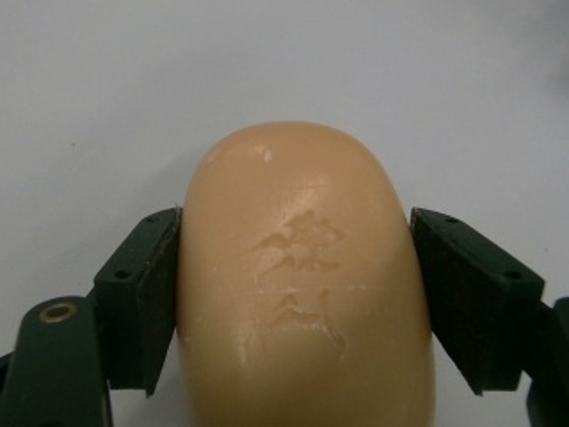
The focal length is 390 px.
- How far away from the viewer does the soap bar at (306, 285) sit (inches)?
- about 3.0 inches
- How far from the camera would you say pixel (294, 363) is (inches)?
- about 2.8 inches
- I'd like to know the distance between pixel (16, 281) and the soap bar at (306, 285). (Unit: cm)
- about 9.7 centimeters
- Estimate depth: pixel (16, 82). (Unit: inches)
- about 5.7 inches
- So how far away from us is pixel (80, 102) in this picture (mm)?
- about 143 millimeters
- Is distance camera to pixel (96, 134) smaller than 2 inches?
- no
